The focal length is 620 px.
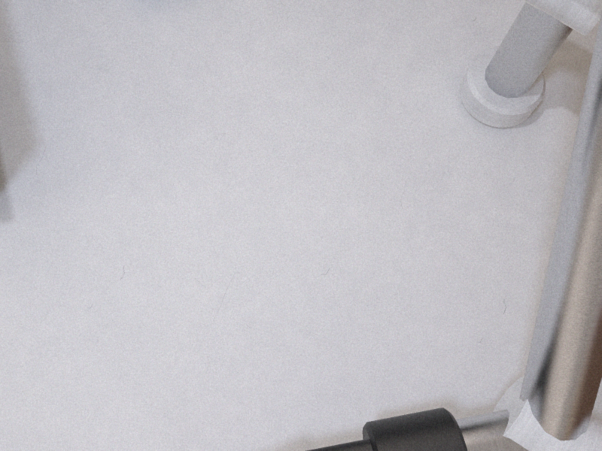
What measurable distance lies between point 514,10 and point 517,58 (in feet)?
0.566

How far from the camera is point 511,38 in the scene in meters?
0.586

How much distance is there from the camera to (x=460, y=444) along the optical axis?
43.3 cm

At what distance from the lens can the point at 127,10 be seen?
2.292 feet

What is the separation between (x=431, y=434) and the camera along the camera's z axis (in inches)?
17.28

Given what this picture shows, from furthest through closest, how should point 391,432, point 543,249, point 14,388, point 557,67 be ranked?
point 557,67
point 543,249
point 14,388
point 391,432

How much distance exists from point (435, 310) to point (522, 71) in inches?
9.72

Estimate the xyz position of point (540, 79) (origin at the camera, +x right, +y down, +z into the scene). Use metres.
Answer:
(0.253, -0.155, 0.657)

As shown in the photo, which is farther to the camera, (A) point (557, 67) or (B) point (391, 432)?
(A) point (557, 67)

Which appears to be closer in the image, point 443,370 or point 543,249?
point 443,370

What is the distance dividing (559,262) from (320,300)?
0.256 meters

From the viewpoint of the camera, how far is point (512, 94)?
0.641 meters

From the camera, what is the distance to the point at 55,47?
67.7 centimetres

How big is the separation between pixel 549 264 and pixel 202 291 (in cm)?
32.2

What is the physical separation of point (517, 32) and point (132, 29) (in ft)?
1.331

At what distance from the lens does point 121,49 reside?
0.681m

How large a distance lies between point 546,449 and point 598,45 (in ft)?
0.900

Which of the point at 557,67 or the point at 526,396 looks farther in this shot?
the point at 557,67

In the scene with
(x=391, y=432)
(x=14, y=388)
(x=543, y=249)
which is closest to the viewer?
(x=391, y=432)

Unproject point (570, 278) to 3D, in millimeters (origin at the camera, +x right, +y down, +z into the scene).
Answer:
(169, 33, 391)

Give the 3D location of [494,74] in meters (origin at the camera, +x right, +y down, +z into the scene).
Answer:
(0.197, -0.154, 0.634)

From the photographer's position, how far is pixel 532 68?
59.8 cm

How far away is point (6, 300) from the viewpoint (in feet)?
1.914
